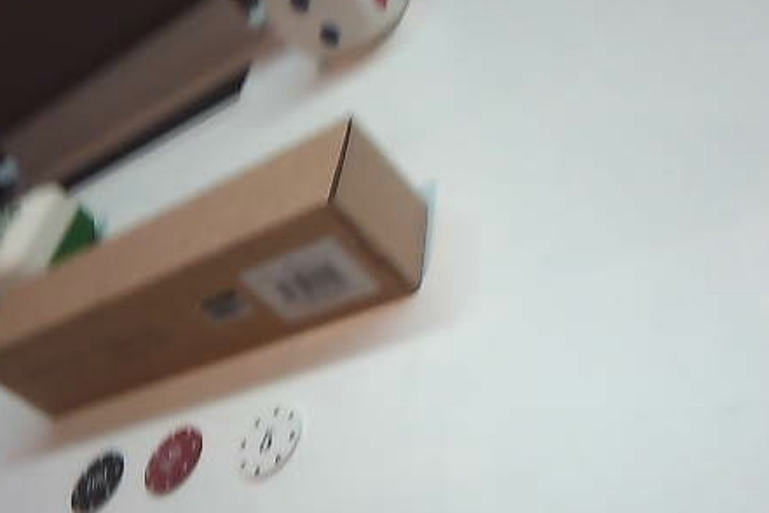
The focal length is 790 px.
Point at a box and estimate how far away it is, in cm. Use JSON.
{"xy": [190, 292], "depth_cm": 40.1}
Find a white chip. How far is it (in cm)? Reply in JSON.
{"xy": [271, 444], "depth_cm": 37.2}
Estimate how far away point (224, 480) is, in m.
0.378
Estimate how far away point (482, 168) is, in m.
0.409
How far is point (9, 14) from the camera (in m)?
0.787
